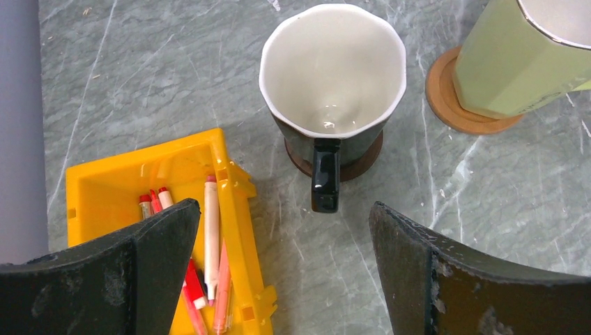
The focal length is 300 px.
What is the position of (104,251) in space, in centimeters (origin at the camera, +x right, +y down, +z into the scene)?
(-5.1, 2.2, 8.0)

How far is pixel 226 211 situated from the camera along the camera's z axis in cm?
19.6

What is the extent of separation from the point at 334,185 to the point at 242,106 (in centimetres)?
16.9

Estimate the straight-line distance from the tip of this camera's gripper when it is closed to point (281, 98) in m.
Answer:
0.074

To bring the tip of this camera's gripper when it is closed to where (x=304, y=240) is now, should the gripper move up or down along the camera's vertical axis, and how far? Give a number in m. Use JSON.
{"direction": "down", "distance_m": 0.044}

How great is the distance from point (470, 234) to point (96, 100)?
389 millimetres

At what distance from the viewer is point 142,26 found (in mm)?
338

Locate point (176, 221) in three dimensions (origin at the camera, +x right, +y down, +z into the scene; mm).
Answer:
(-48, 21, 121)

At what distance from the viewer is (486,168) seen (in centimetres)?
25.9

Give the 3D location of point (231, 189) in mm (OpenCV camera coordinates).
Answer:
(-42, 13, 201)

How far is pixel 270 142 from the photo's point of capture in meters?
0.287

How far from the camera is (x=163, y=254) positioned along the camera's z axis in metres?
0.109

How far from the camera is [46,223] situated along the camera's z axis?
300 millimetres

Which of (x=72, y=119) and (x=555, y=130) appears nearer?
(x=555, y=130)

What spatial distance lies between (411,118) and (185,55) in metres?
0.243

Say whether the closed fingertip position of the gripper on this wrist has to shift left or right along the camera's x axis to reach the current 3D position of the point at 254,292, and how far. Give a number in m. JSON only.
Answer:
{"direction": "left", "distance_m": 0.019}

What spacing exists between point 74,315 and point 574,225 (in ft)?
1.072

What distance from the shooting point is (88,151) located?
307mm

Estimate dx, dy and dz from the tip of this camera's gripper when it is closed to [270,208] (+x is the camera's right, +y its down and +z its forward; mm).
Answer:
(-16, 18, 123)

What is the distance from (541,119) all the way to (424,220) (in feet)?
0.460

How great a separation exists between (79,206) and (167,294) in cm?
14.0

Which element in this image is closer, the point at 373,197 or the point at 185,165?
the point at 185,165

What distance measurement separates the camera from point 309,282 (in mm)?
253

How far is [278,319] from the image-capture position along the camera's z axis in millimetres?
249

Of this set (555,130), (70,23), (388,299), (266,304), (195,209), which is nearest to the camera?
(388,299)

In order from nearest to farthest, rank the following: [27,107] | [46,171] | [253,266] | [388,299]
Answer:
[388,299] → [253,266] → [46,171] → [27,107]

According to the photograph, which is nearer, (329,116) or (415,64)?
(329,116)
